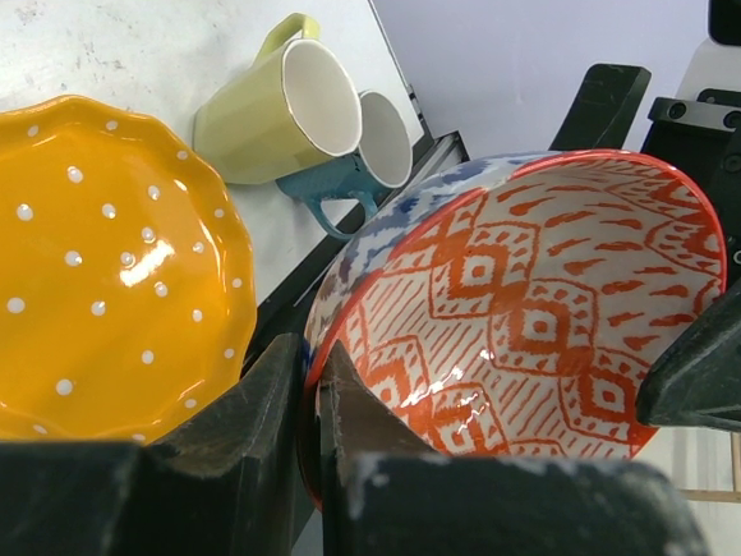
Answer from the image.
The gripper backs away from the blue mug near (363, 174) by moving to the left.
Direction to move the gripper sideways, toward the orange scalloped dotted plate near (81, 312): left.
Pushing the blue mug near (363, 174) to the orange scalloped dotted plate near (81, 312) moves it, in depth from the camera, closer
The pale-yellow mug near (280, 118), when compared with the orange scalloped dotted plate near (81, 312) in the photo, sits on the right.
